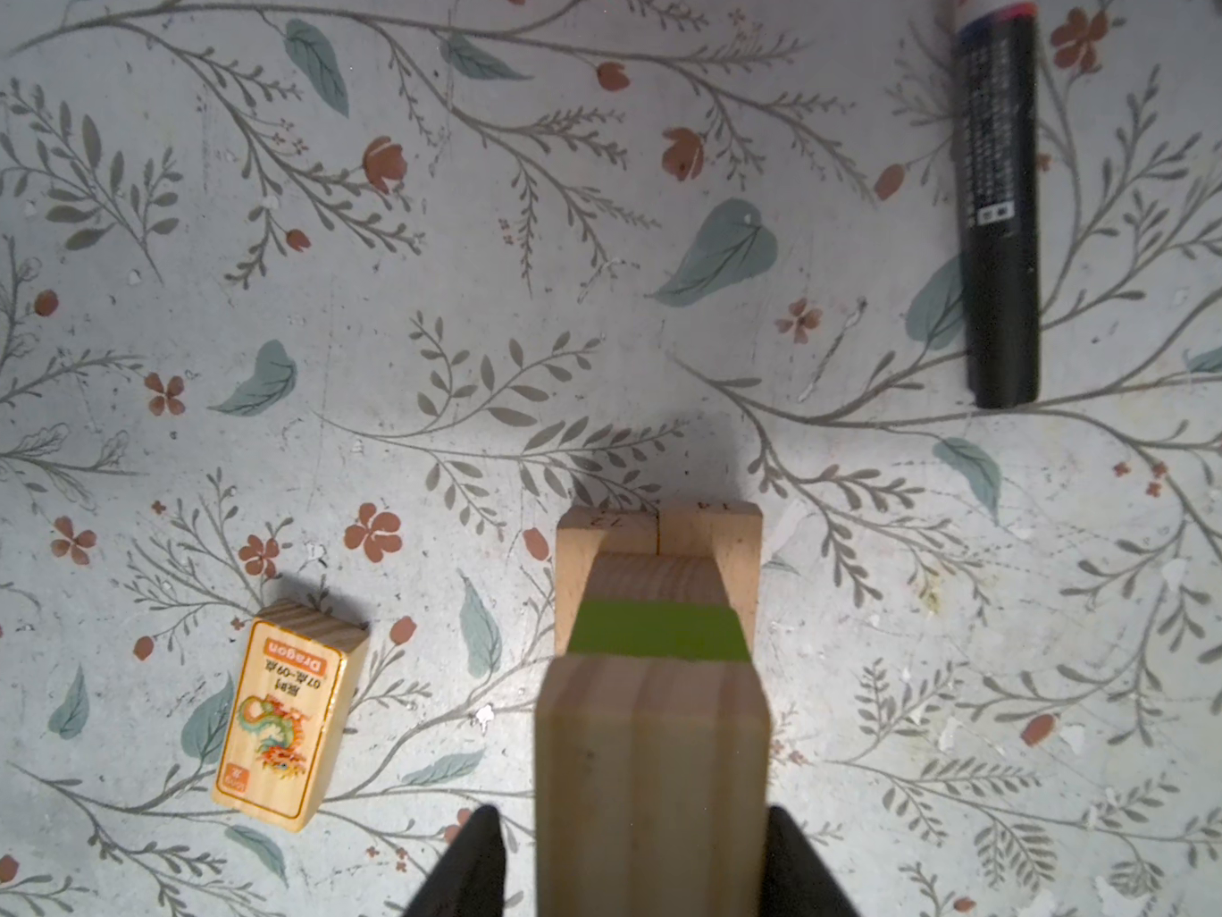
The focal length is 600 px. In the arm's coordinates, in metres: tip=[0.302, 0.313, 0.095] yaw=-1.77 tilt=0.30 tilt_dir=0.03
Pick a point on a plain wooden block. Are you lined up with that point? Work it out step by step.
Plain wooden block: at (653, 730)
Spot straight below the gripper: (625, 839)
Gap right in the image ≈ 0.004 m
Gap up in the image ≈ 0.028 m
Image right, in the arm's axes = (cos(yaw), sin(yaw)) = (cos(-1.77), sin(-1.77)) = (-0.198, -0.980)
Image up, in the arm's axes = (-sin(yaw), cos(yaw)) = (0.980, -0.198)
Move = gap right × image right + gap up × image up = 0.004 × (-0.198, -0.980) + 0.028 × (0.980, -0.198) = (0.027, -0.009) m
Goal = tip + move = (0.302, 0.313) + (0.027, -0.009) = (0.329, 0.304) m
Distance to move = √(0.027² + (-0.009)²) = 0.028 m
Lined up (within 0.02 m)? 0.028 ≥ 0.02, so no
